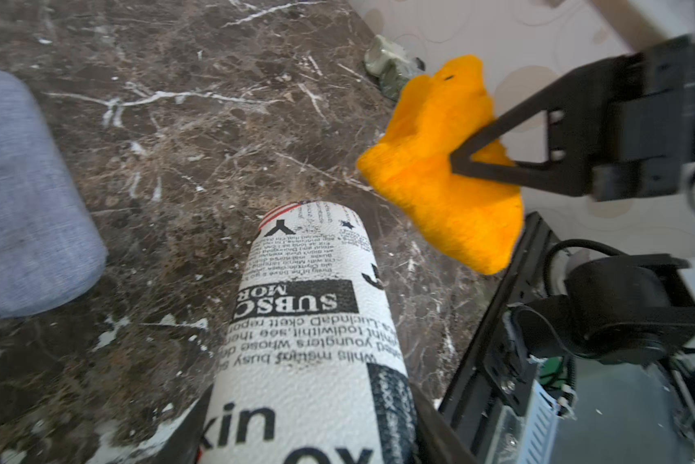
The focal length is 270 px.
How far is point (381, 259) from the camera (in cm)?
31.4
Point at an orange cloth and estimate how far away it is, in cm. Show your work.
Location: (464, 211)
Edges: (409, 81), (464, 263)
Span in pixels = √((464 − 409)² + (263 − 81)²) = 190 px
Real span ≈ 13.9 cm
Depth = focal length × real span / span in pixels = 270 × 13.9 / 190 = 19.8 cm
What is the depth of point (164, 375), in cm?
18.3
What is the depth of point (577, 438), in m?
0.333
